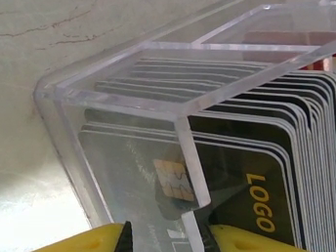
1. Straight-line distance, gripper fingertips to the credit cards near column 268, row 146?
Around 4 centimeters.
